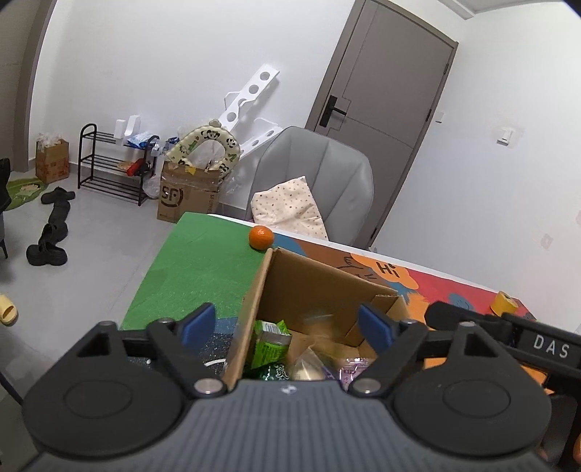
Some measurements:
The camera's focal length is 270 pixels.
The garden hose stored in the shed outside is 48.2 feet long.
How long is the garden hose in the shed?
48.2 feet
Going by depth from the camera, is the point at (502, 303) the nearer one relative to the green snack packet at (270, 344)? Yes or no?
No
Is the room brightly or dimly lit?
The room is brightly and fairly evenly lit.
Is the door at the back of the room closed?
Yes, the door at the back is closed.
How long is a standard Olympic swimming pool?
A standard Olympic swimming pool is 50 metres long.
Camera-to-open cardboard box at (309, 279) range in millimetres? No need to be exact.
I'd estimate 277 mm.
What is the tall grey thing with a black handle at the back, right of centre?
A door
